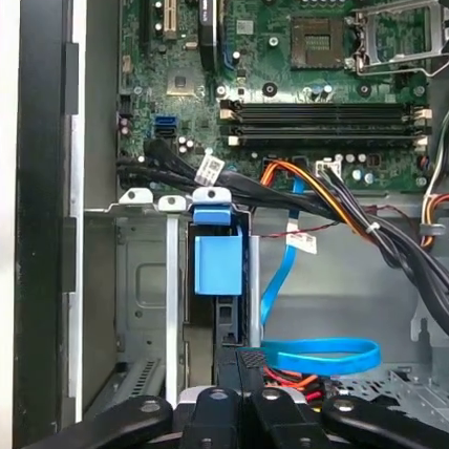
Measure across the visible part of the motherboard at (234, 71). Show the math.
Real size ≈ 22.5 cm
Edges: (120, 71), (411, 71)
Apparent size = 411 - 120 = 291 px
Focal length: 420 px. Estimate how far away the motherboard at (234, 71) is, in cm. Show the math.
Distance = focal length · real size / apparent size = 420 · 22.5 / 291 = 32.5 cm
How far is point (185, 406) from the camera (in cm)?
11.4
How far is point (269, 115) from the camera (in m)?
0.318
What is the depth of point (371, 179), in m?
0.319
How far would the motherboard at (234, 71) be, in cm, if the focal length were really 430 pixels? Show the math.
Distance = focal length · real size / apparent size = 430 · 22.5 / 291 = 33.2 cm
